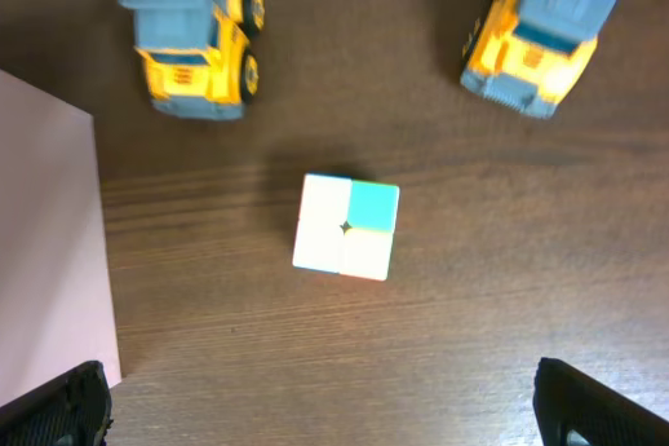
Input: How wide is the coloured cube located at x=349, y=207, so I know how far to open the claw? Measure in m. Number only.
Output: 0.049
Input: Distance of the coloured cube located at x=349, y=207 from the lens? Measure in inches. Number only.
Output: 8.6
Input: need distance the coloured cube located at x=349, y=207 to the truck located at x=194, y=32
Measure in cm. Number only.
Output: 12.0
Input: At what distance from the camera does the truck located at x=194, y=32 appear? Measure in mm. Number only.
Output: 215
